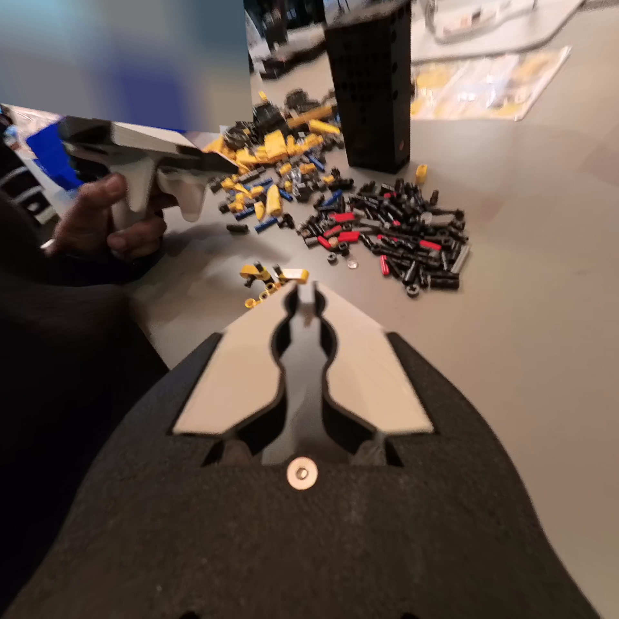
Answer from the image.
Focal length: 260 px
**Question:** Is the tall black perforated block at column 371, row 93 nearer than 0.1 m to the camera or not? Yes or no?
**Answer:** no

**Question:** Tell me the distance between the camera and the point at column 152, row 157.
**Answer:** 0.188 m

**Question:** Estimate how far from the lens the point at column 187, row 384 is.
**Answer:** 0.075 m

